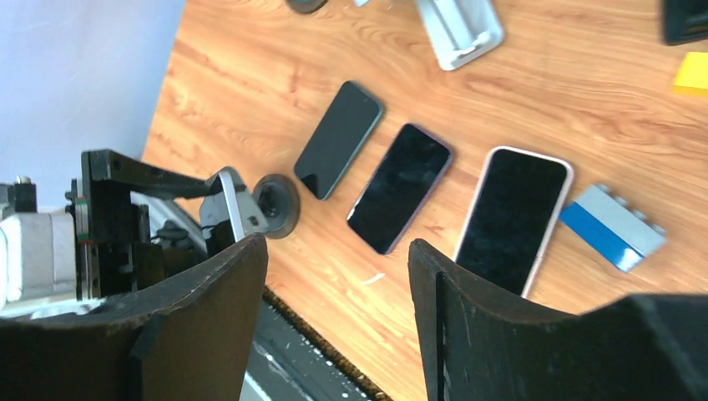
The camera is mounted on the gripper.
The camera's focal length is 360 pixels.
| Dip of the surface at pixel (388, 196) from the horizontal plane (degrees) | 1 |
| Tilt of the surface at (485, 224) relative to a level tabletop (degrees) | 0 |
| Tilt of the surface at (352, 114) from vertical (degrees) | 89 |
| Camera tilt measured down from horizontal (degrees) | 58 |
